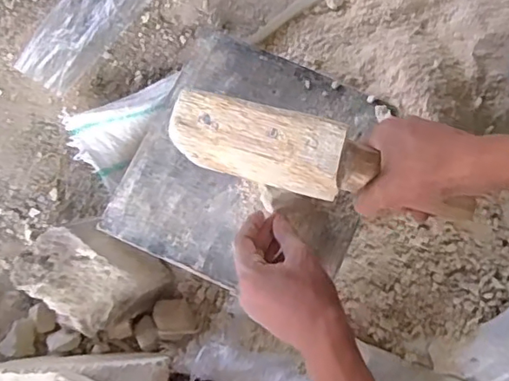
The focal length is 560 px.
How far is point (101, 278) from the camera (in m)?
0.55
